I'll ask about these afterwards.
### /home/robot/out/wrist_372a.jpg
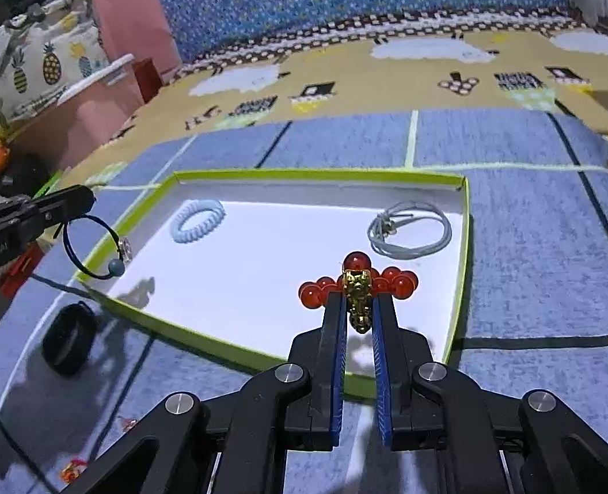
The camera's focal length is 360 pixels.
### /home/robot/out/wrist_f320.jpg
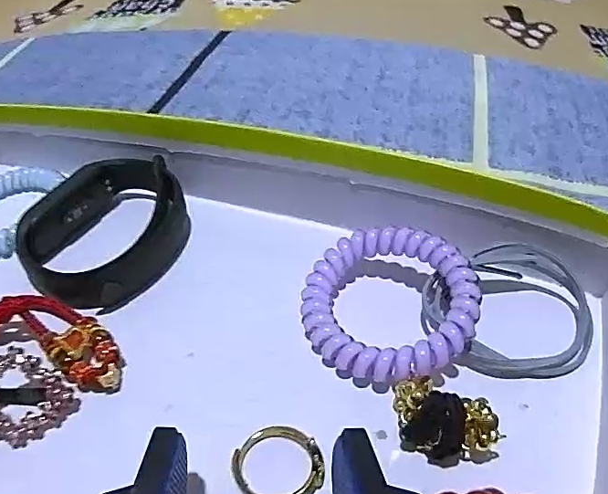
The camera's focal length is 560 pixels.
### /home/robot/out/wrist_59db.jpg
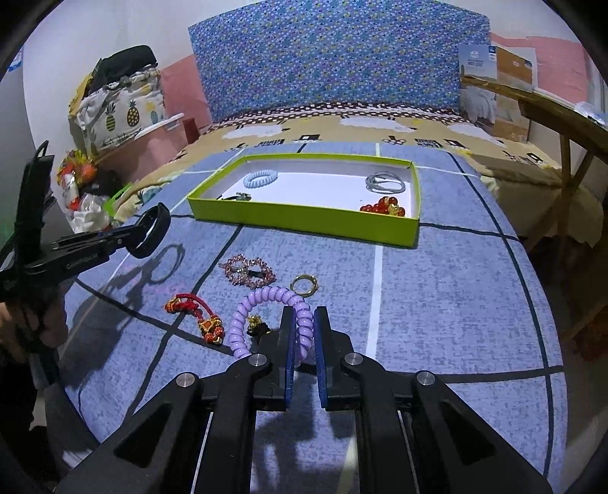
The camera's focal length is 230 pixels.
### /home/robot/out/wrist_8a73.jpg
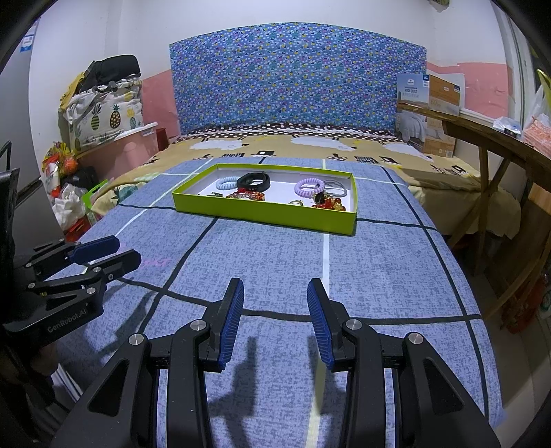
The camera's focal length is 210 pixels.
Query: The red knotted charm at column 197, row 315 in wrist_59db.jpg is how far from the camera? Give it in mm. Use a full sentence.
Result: The distance from the camera to the red knotted charm at column 197, row 315 in wrist_59db.jpg is 175 mm.
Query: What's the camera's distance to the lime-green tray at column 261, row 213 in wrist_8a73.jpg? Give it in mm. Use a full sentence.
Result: Relative to the camera, the lime-green tray at column 261, row 213 in wrist_8a73.jpg sits at a depth of 279 mm.
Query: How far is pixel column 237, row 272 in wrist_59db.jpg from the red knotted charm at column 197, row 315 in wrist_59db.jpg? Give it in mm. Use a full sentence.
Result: distance from pixel column 237, row 272 in wrist_59db.jpg to the red knotted charm at column 197, row 315 in wrist_59db.jpg is roughly 54 mm
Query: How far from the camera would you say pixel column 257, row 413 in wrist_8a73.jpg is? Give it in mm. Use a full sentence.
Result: The depth at pixel column 257, row 413 in wrist_8a73.jpg is 101 mm.
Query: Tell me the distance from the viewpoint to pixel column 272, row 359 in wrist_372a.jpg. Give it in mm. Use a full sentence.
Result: The distance from the camera to pixel column 272, row 359 in wrist_372a.jpg is 164 mm.
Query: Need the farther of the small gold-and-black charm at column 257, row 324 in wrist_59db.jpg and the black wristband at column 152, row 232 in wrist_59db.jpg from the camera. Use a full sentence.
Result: Comparing how far the small gold-and-black charm at column 257, row 324 in wrist_59db.jpg and the black wristband at column 152, row 232 in wrist_59db.jpg are from the camera, the farther is the black wristband.
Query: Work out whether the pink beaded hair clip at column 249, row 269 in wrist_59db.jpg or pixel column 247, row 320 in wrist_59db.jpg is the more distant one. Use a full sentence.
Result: Comparing how far the pink beaded hair clip at column 249, row 269 in wrist_59db.jpg and pixel column 247, row 320 in wrist_59db.jpg are from the camera, the farther is the pink beaded hair clip at column 249, row 269 in wrist_59db.jpg.
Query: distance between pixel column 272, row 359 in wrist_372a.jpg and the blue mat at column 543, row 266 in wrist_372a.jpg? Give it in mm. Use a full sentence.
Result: A straight line from pixel column 272, row 359 in wrist_372a.jpg to the blue mat at column 543, row 266 in wrist_372a.jpg would be 168 mm long.
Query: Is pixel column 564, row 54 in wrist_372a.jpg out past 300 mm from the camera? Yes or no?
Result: Yes
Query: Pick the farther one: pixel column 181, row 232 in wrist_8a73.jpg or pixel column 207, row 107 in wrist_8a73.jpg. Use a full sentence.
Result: Of pixel column 181, row 232 in wrist_8a73.jpg and pixel column 207, row 107 in wrist_8a73.jpg, the more distant from the viewpoint is pixel column 207, row 107 in wrist_8a73.jpg.
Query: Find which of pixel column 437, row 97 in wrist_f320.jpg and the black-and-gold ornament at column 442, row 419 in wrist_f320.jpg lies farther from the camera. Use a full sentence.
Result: Between pixel column 437, row 97 in wrist_f320.jpg and the black-and-gold ornament at column 442, row 419 in wrist_f320.jpg, the object deeper in the scene is pixel column 437, row 97 in wrist_f320.jpg.
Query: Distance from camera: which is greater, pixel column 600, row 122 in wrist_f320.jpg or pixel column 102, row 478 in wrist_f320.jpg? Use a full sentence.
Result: Of pixel column 600, row 122 in wrist_f320.jpg and pixel column 102, row 478 in wrist_f320.jpg, the more remote from the camera is pixel column 600, row 122 in wrist_f320.jpg.
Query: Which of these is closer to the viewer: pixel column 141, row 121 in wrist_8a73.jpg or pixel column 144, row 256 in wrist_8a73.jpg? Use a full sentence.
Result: For pixel column 141, row 121 in wrist_8a73.jpg versus pixel column 144, row 256 in wrist_8a73.jpg, closer to the camera is pixel column 144, row 256 in wrist_8a73.jpg.
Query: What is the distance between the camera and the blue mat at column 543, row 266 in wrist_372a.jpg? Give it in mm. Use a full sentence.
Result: The depth of the blue mat at column 543, row 266 in wrist_372a.jpg is 183 mm.
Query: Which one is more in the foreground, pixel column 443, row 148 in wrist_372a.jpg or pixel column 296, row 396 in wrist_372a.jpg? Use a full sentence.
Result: Out of pixel column 443, row 148 in wrist_372a.jpg and pixel column 296, row 396 in wrist_372a.jpg, closest to the camera is pixel column 296, row 396 in wrist_372a.jpg.
